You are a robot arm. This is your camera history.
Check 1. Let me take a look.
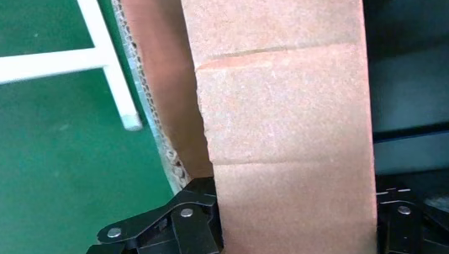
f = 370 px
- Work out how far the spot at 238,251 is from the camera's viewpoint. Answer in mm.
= 133
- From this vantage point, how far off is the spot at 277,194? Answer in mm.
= 125
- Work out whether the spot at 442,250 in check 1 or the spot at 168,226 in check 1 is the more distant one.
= spot at 168,226 in check 1
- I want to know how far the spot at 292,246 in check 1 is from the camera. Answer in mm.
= 127
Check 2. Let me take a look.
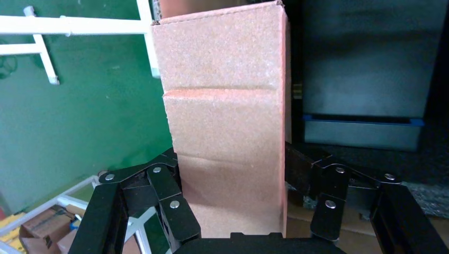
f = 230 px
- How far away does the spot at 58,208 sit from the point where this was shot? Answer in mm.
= 1420
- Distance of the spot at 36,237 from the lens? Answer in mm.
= 1193
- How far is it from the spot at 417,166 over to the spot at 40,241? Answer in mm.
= 1597
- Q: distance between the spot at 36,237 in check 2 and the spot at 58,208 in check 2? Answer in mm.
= 243
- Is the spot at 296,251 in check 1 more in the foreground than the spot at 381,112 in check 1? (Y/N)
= Y.
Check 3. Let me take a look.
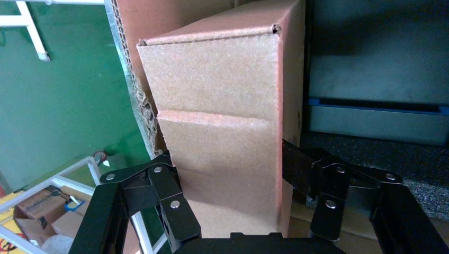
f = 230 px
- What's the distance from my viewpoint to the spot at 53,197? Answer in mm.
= 1328
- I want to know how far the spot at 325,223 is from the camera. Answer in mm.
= 83
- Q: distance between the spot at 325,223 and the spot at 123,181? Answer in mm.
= 91
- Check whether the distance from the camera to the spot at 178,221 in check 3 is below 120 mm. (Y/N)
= Y.
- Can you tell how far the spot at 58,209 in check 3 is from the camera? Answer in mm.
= 1261
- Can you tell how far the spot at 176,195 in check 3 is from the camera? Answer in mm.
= 100
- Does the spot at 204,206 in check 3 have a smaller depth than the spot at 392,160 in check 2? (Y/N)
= Y.
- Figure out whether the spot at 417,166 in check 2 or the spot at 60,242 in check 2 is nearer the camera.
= spot at 417,166 in check 2
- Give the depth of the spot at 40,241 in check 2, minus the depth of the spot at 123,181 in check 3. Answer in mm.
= 1075
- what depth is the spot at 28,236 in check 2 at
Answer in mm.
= 1226
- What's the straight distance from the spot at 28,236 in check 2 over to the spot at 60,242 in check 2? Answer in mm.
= 168
